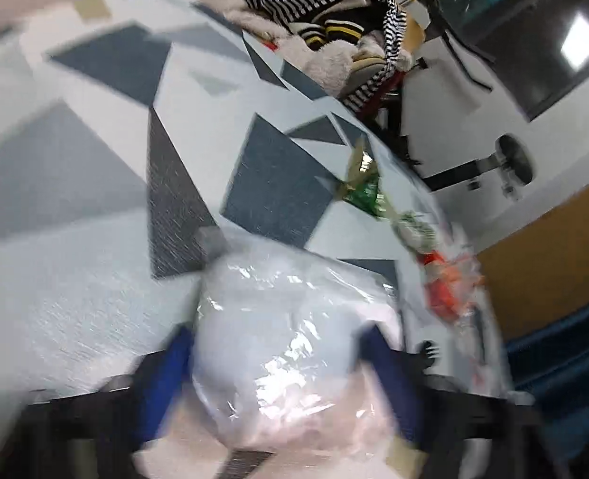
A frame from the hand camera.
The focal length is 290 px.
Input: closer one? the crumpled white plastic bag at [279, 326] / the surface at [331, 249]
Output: The crumpled white plastic bag at [279, 326] sits closer.
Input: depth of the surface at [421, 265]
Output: Looks like 36.5cm.
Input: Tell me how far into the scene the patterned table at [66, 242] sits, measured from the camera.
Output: Around 10.5cm.
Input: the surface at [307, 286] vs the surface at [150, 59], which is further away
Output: the surface at [150, 59]
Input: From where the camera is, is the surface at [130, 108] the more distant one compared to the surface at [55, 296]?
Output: Yes.
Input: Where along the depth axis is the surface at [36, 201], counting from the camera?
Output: About 10.0cm from the camera.
